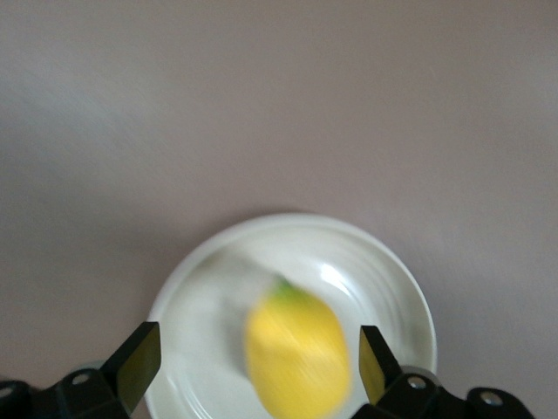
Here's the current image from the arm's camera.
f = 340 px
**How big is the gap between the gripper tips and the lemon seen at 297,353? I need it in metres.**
0.025m in a straight line.

